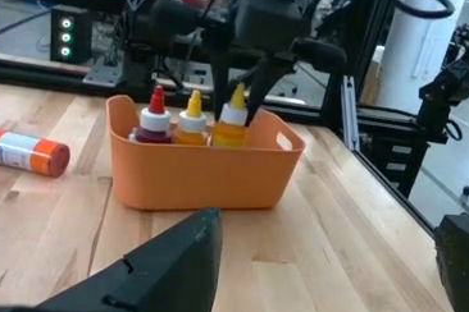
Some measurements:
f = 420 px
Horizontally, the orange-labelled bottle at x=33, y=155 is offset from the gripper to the left.
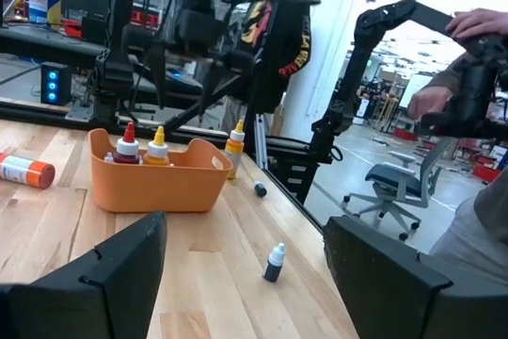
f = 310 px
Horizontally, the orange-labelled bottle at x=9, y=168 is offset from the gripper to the left.
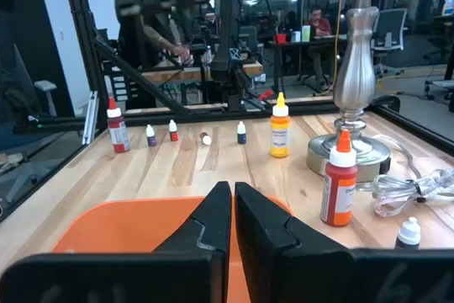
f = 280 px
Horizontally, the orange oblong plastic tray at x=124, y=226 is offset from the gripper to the left.
